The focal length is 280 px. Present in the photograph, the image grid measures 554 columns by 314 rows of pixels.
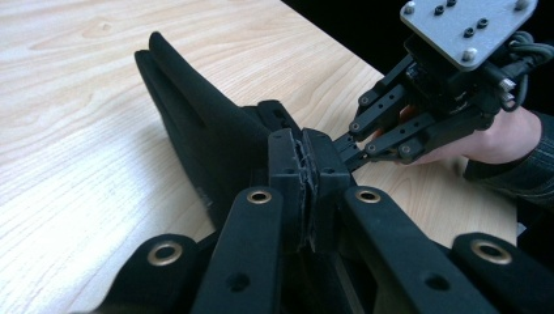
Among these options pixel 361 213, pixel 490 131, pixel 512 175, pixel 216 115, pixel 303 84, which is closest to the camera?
pixel 361 213

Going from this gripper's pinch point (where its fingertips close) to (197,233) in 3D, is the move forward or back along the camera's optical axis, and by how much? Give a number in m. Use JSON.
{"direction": "forward", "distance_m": 0.066}

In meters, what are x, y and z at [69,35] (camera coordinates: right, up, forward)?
(-0.174, 0.102, 0.236)

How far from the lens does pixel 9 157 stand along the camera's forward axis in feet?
0.55

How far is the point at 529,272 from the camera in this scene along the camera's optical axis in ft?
0.18

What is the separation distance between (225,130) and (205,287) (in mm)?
100

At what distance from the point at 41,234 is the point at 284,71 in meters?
0.25

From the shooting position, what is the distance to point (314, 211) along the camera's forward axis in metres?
0.09

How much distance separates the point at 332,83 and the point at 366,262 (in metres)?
0.29

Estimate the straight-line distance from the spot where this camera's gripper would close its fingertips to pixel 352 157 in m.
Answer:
0.11

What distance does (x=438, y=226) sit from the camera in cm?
25.0

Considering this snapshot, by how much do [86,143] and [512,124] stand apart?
1.000 feet

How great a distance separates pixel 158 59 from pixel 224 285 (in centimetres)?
16.3

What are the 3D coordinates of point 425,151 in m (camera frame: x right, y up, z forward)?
(0.101, 0.004, 0.193)

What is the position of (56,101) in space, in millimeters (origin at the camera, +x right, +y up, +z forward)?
(-155, 39, 198)

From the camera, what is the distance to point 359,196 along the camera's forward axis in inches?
2.99

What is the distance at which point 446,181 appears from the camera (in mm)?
291

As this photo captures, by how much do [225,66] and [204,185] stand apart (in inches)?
5.80

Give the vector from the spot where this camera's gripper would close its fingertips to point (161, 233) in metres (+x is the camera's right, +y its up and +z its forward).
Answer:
(-0.080, -0.044, 0.059)

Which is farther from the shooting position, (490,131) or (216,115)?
(490,131)

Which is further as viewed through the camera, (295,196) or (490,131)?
(490,131)

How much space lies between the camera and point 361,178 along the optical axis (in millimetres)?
251

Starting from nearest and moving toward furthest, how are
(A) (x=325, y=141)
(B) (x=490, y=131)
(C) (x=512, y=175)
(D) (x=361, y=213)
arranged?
(D) (x=361, y=213) → (A) (x=325, y=141) → (B) (x=490, y=131) → (C) (x=512, y=175)

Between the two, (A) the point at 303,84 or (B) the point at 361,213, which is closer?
(B) the point at 361,213

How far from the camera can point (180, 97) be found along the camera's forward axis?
174 millimetres

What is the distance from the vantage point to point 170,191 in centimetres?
18.8

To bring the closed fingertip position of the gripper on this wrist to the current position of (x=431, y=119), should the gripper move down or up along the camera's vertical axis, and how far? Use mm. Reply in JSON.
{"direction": "up", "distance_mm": 27}
